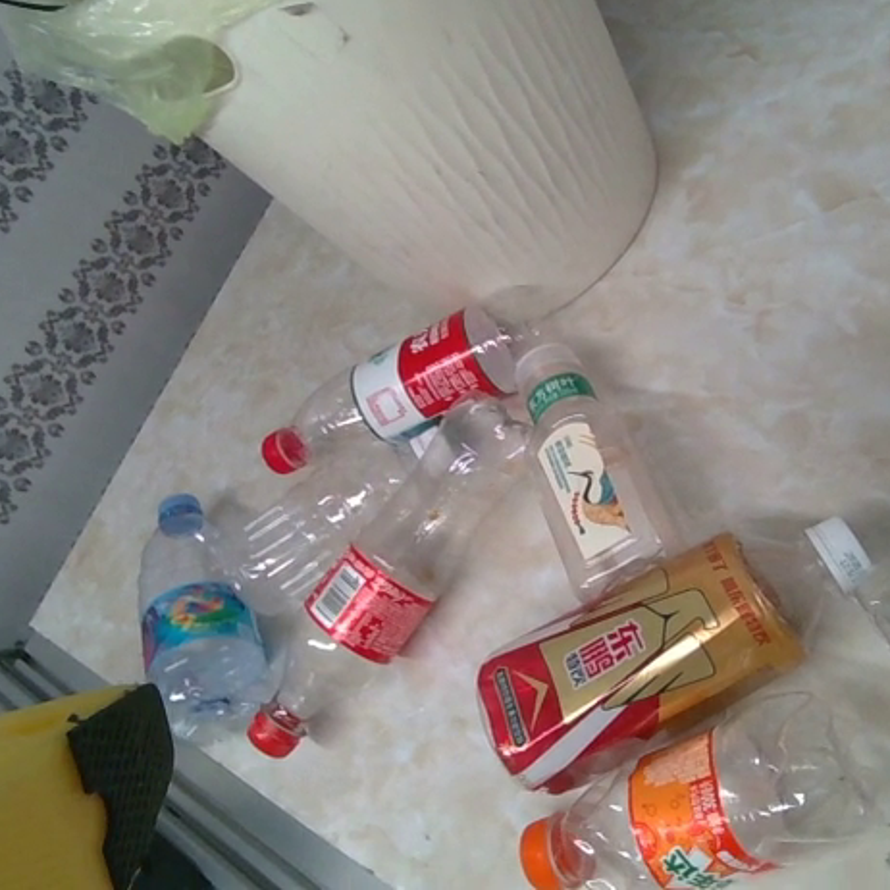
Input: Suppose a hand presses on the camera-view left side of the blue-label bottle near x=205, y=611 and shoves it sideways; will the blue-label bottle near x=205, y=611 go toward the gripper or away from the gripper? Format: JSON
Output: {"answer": "toward the gripper"}
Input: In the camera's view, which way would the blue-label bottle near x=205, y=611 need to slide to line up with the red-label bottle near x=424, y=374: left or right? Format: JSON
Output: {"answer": "right"}
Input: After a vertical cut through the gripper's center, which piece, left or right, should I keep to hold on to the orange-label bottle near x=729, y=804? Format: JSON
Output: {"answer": "right"}
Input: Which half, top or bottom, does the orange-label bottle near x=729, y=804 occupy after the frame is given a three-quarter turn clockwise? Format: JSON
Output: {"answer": "top"}
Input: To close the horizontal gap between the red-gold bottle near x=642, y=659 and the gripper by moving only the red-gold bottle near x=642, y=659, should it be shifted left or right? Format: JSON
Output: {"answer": "left"}
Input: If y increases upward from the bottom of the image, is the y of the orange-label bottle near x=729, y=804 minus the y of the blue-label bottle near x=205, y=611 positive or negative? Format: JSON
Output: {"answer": "negative"}
